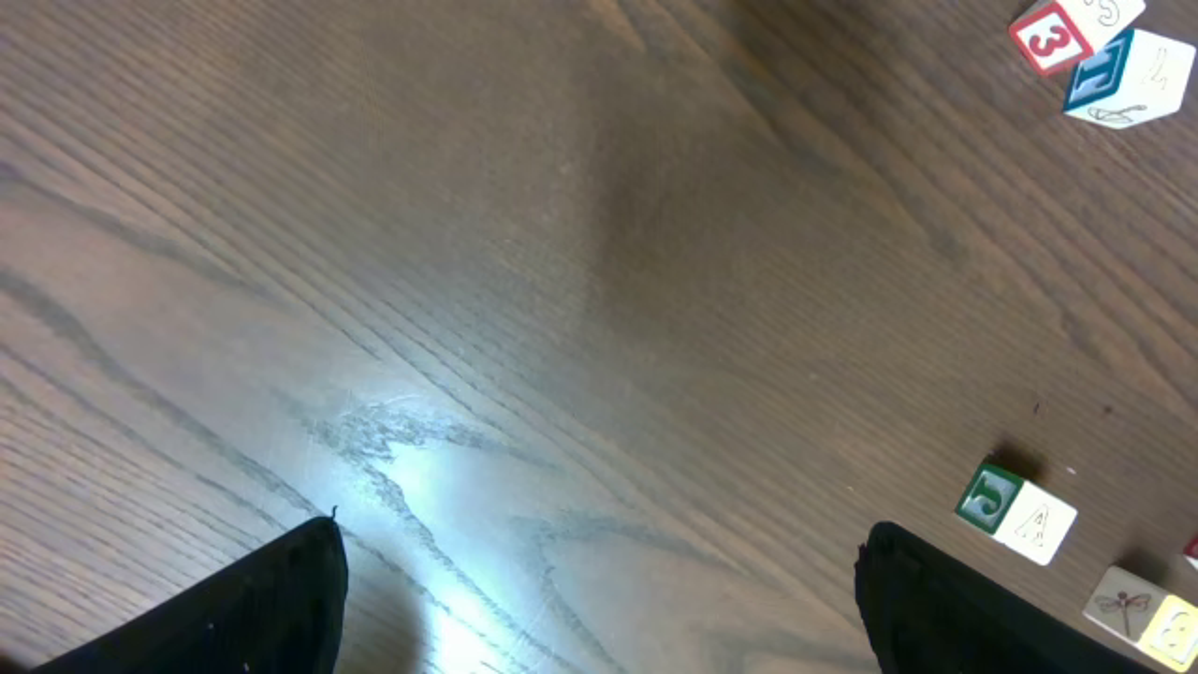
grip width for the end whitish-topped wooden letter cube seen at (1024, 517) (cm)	2.9
